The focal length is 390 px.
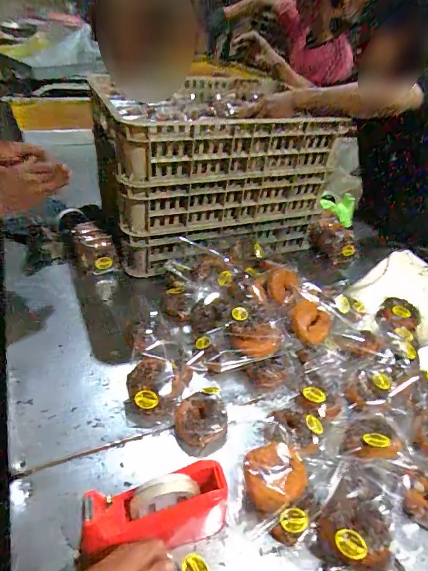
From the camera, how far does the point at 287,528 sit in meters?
0.574

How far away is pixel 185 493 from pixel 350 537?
23.7 centimetres

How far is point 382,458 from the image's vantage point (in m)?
0.638

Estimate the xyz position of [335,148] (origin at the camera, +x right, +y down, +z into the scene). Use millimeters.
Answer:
(327, -368, 1039)

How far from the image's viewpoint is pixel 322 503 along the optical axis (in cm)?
58.0

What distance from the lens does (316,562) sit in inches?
21.79

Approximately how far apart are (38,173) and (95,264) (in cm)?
29.4

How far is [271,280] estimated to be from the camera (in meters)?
0.911

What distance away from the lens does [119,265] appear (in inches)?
41.60

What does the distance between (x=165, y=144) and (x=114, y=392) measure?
0.540 meters

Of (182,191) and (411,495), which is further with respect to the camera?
(182,191)

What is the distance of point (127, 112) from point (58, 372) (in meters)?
0.660

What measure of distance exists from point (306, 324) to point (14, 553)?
631 mm

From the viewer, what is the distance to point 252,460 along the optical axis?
615mm

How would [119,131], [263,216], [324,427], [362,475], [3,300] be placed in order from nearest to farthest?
[362,475], [324,427], [119,131], [3,300], [263,216]

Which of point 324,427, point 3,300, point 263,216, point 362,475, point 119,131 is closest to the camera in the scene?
point 362,475

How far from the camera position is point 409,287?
47.41 inches

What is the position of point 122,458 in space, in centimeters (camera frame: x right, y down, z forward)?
(-15.6, 29.6, 66.3)

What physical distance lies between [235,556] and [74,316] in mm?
623

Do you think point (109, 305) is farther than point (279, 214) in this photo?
No

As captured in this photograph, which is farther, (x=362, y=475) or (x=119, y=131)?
(x=119, y=131)

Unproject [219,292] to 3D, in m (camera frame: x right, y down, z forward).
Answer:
(0.014, 0.018, 0.947)

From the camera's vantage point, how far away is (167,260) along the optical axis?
1035 millimetres
